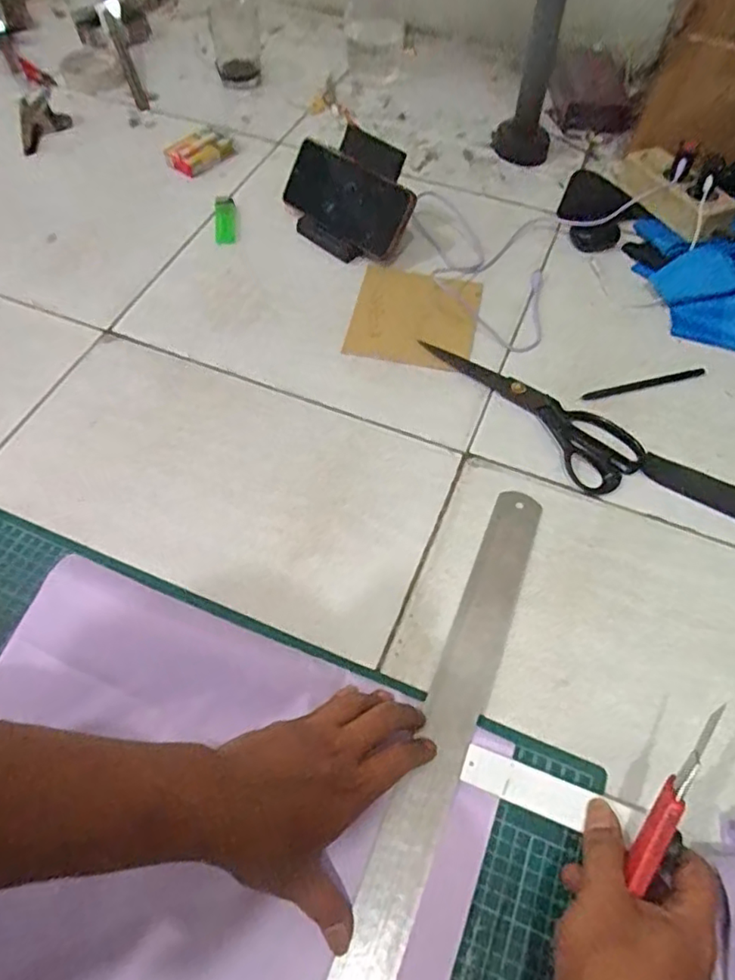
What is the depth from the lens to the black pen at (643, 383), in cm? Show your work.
Opposite edges: (581, 399), (705, 371)
Physical size across the view ≈ 12.9 cm
Apparent size = √((705 − 581)² + (399 − 371)²) = 127 px
Focal length ≈ 600 px
Distance = focal length × physical size / apparent size = 600 × 12.9 / 127 = 60.9 cm
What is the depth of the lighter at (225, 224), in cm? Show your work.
Opposite edges: (224, 196), (226, 245)
Physical size across the view ≈ 5.9 cm
Apparent size = √((226 − 224)² + (245 − 196)²) = 49 px
Distance = focal length × physical size / apparent size = 600 × 5.9 / 49 = 72.2 cm
